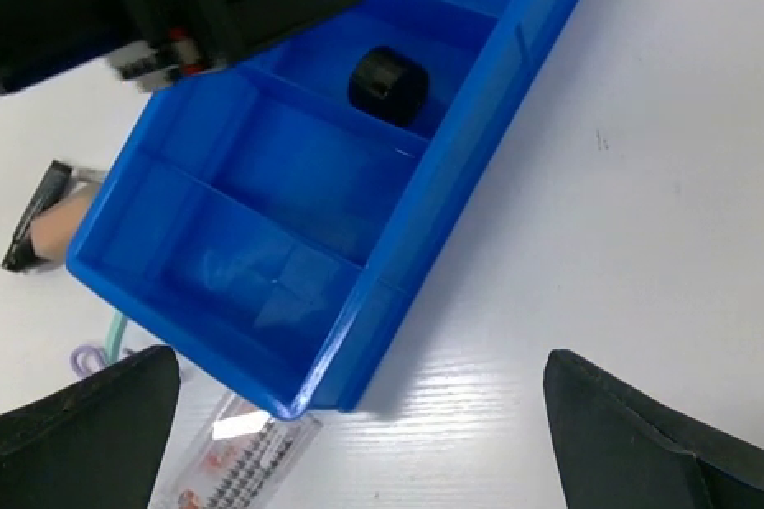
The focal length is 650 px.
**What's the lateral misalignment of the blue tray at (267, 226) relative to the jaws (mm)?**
It's 78 mm to the left.

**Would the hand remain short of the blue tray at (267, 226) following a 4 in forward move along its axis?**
yes

